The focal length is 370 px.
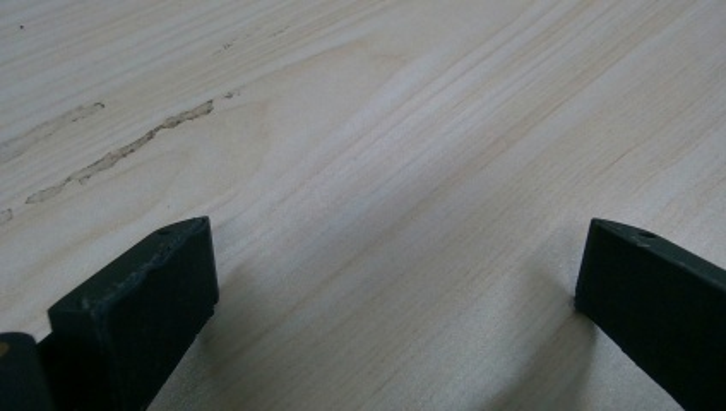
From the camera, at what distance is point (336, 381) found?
8.8cm

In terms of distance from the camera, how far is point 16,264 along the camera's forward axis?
0.10 meters

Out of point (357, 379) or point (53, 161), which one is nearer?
point (357, 379)

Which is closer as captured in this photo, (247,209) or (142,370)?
(142,370)

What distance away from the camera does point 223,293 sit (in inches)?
3.84

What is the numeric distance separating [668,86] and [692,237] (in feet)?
0.19

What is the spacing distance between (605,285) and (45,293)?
0.447ft

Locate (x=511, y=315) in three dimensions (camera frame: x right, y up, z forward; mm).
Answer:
(38, -28, 95)

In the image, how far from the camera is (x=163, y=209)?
0.11m

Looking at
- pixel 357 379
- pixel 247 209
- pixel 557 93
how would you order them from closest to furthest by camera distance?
pixel 357 379 < pixel 247 209 < pixel 557 93

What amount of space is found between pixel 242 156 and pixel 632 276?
10.5cm

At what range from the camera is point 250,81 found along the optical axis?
0.13m

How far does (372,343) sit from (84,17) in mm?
166

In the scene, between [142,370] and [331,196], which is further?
[331,196]

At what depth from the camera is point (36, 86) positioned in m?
0.13

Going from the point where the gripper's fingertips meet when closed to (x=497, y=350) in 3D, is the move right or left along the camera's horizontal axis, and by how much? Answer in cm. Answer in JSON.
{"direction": "right", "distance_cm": 2.4}

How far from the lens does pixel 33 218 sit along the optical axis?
0.11 m

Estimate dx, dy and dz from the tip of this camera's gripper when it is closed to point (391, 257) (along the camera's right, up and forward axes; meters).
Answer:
(-0.002, -0.007, -0.012)

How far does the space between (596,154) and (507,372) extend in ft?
0.24

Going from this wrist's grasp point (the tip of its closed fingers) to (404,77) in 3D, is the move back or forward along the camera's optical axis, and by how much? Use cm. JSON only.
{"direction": "forward", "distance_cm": 1.8}

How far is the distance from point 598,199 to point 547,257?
0.03 meters

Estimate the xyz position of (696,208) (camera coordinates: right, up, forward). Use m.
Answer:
(0.099, -0.001, 0.109)

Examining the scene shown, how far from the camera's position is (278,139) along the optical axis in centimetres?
12.0

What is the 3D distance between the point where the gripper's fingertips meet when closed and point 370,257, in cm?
1.5

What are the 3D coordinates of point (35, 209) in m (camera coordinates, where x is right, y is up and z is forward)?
(-0.096, -0.001, 0.108)

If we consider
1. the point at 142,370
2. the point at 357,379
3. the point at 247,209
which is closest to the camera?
the point at 142,370

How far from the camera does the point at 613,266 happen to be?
0.07 metres
